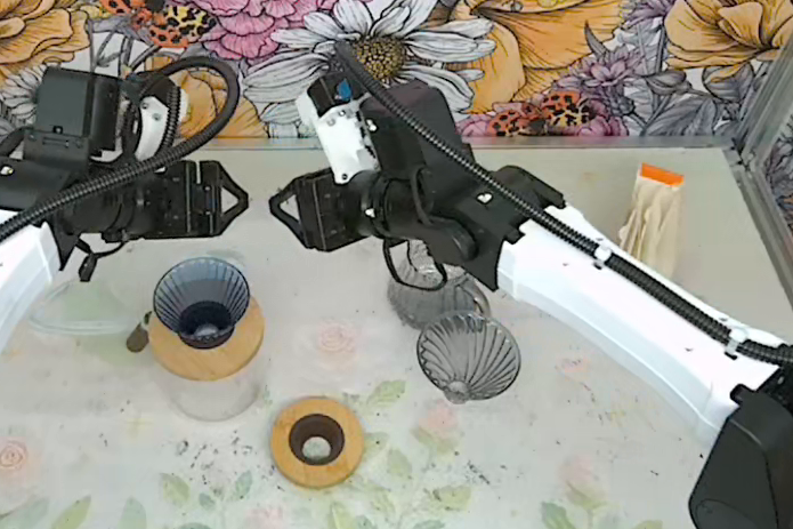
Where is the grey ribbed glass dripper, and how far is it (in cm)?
(469, 357), 97.6 cm
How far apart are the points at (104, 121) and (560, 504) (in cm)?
60.9
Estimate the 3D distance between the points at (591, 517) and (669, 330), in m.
0.447
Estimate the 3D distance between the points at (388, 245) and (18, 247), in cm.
32.5
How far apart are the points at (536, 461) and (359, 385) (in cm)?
20.9
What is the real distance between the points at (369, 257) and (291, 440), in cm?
29.3
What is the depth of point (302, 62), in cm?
117.4
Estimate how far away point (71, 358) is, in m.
1.025
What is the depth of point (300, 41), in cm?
115.2
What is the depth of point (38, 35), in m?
1.142
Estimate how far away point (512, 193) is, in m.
0.569
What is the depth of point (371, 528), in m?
0.889
